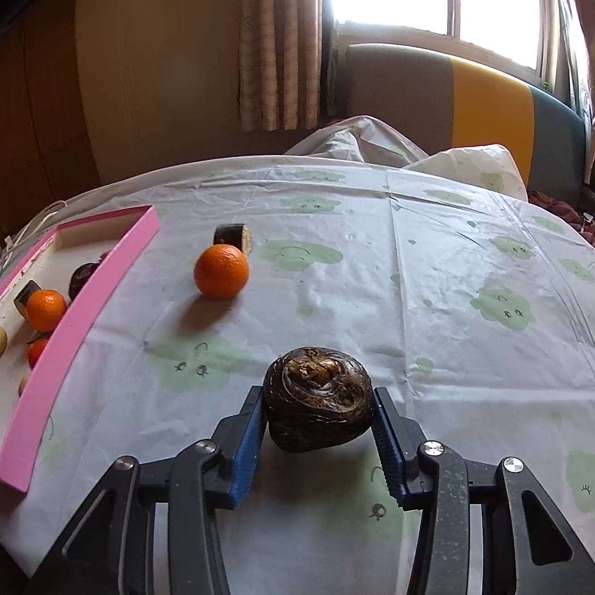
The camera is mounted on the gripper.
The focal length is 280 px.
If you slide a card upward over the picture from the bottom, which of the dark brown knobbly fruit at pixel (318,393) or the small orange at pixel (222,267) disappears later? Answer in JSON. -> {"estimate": "the small orange"}
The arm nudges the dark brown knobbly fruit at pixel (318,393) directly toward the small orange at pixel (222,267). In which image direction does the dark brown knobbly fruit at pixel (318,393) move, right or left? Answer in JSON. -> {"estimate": "left"}
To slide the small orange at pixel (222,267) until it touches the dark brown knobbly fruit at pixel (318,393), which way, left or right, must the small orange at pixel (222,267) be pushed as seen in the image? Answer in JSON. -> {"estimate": "right"}
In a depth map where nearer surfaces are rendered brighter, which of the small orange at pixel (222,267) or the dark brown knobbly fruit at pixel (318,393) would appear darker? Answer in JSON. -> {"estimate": "the small orange"}
